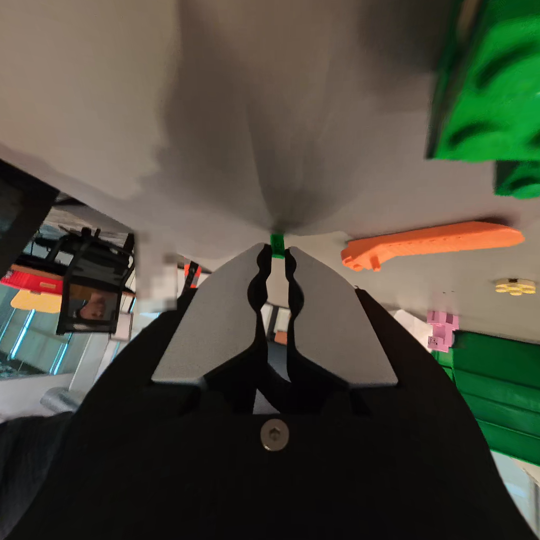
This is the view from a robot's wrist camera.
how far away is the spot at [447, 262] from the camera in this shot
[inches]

It's about 5.1 in away.

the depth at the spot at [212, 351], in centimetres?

About 7.2 cm from the camera.

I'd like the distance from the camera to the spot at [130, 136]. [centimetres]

Somewhere near 9.3 cm.

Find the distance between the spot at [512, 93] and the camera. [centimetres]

Estimated at 2.2 cm.

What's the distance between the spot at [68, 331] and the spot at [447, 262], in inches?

I get 84.6 in.

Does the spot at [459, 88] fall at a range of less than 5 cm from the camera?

Yes.

